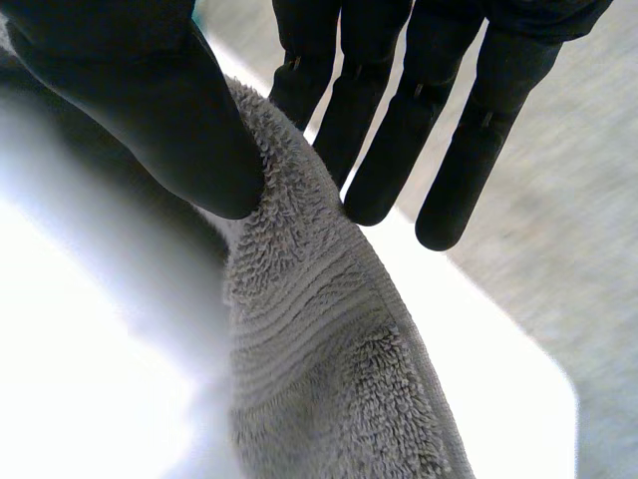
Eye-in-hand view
Say which is nearer to the lens: point (x=521, y=135) or point (x=406, y=207).
point (x=521, y=135)
Out of point (x=474, y=239) and point (x=568, y=127), which one is the farther away?
point (x=474, y=239)
Find the depth of point (x=514, y=214). Give it in cm. Leave out the unit.
61
What's the distance from my viewpoint to point (x=608, y=333)? Give it in cm. Leave out the unit.
58
